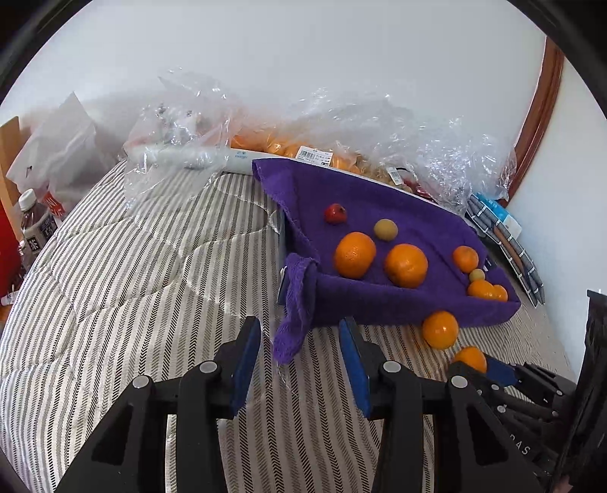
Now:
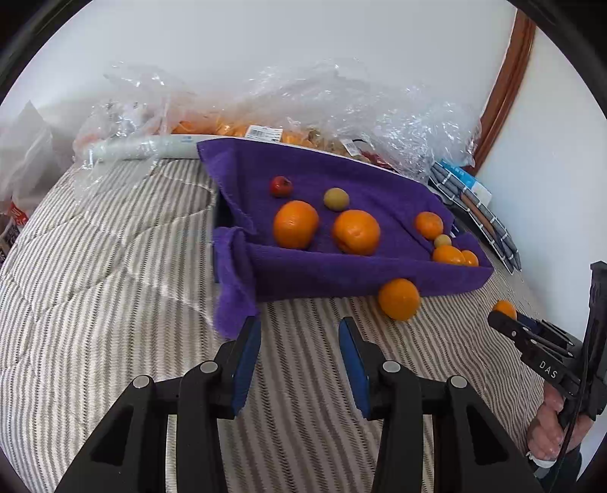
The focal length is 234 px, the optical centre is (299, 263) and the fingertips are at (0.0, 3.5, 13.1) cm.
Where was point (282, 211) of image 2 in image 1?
[344, 241]
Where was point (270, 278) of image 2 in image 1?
[329, 306]
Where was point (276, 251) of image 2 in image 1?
[340, 281]
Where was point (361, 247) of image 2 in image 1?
[410, 280]
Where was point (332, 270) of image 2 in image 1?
[386, 301]
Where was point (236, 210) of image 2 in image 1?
[301, 237]
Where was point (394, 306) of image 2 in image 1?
[435, 336]
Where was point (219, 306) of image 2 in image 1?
[281, 328]
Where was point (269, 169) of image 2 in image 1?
[325, 195]
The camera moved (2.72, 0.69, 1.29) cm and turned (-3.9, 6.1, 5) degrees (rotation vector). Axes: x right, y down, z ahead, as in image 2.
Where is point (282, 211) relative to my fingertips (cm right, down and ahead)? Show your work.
Same point in image 1: (344, 241)
Lens distortion: small
Without the rotation = (344, 241) rotated by (3.9, -6.1, -5) degrees = (316, 222)
Disparity in x = 316 - 282 = 34 px
Pixels from centre = 316 - 299 = 17 px
Depth = (focal length × move right - pixels from centre × move ahead) / disparity = (234 × 2.72 - 17 × 1.29) / 34 = (636.48 - 21.93) / 34 = 614.55 / 34 = 18.1 cm
Right of the camera = (x - centre x) × depth / focal length = (282 - 299) × 18.1 / 234 = -1.3 cm
Down from the camera = (y - centre y) × depth / focal length = (211 - 263) × 18.1 / 234 = -4.0 cm
From the fingertips = (right, down, depth) - fingertips = (-1.3, -4.0, 18.1) - (0.0, 3.5, 13.1) = (-1.3, -7.5, 5.0) cm
Between the fingers? no
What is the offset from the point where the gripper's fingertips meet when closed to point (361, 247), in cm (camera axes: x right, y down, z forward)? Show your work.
Same point in image 1: (410, 280)
Lens distortion: too large to triangulate
Depth ≈ 18.5 cm
Right of the camera = (x - centre x) × depth / focal length = (361 - 299) × 18.5 / 234 = 4.9 cm
Down from the camera = (y - centre y) × depth / focal length = (247 - 263) × 18.5 / 234 = -1.3 cm
From the fingertips = (right, down, depth) - fingertips = (4.9, -1.3, 18.5) - (0.0, 3.5, 13.1) = (4.9, -4.8, 5.4) cm
Between the fingers? no
